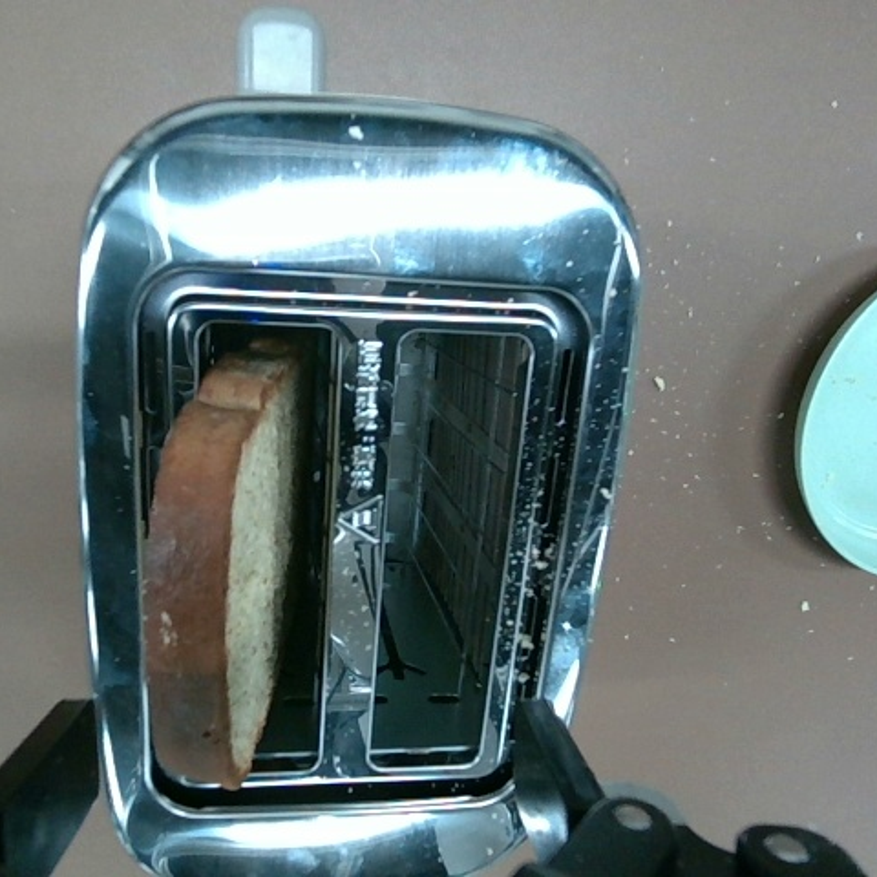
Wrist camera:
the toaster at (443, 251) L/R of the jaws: right
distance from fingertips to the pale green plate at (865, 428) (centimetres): 39
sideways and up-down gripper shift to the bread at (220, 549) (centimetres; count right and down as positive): -2, -4
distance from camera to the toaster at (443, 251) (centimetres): 17
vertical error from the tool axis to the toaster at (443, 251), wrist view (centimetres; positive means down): -11
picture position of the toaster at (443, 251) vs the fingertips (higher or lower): higher
